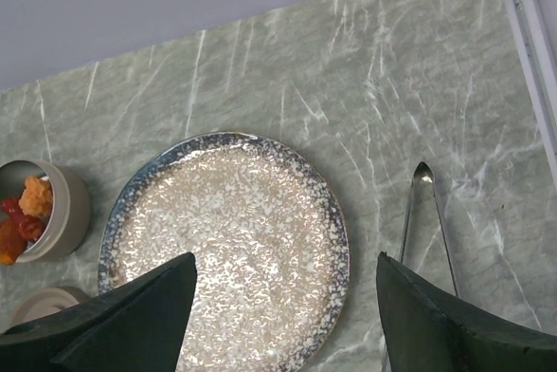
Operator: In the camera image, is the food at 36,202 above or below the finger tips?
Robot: above
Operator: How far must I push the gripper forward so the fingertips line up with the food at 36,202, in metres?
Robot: 0.173
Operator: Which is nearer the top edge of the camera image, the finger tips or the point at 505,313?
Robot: the finger tips
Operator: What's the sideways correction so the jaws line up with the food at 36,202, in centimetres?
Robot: left 26.6
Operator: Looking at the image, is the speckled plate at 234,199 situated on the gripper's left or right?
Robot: left
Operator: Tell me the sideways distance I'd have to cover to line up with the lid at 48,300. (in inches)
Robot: left 11.2
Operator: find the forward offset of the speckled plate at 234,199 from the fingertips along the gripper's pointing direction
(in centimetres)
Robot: 18.6
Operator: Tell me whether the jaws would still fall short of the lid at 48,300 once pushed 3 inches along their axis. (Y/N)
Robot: Y
